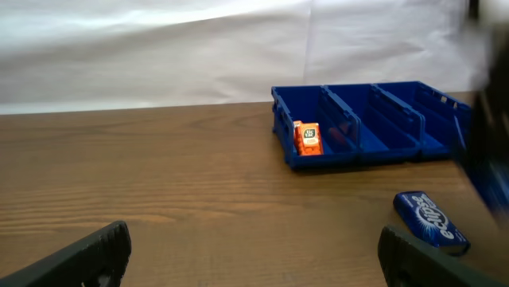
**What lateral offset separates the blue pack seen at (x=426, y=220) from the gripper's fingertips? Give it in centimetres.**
That's 18.5 cm right.

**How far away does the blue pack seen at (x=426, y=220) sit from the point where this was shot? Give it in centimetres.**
Estimated at 28.0 cm.

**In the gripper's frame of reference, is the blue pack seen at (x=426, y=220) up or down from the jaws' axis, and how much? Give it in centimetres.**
The gripper should go 12.5 cm down.

